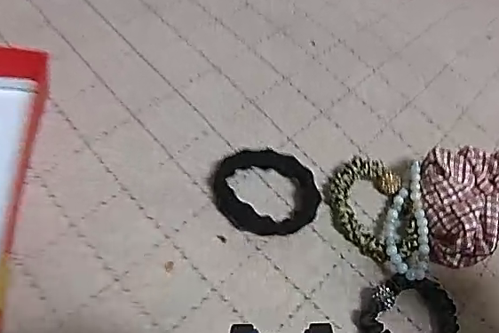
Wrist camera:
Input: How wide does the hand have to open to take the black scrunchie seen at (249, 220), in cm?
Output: 5.8 centimeters
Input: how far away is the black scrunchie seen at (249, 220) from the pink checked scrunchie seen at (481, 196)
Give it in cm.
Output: 13.1 centimeters
